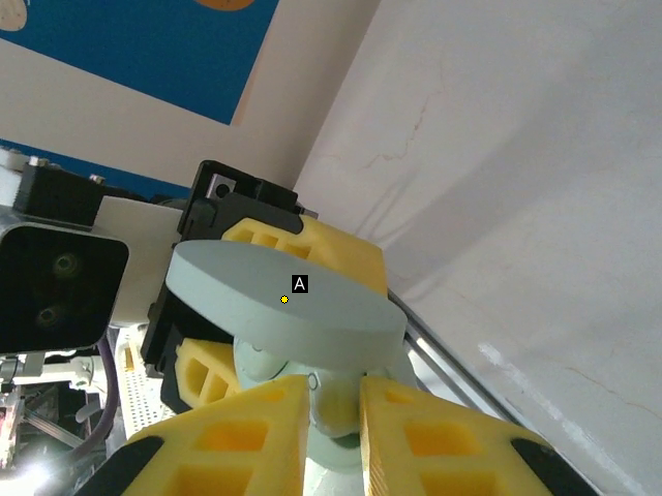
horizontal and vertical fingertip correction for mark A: 0.4 inches left, 1.2 inches up
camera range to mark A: 3.0 inches
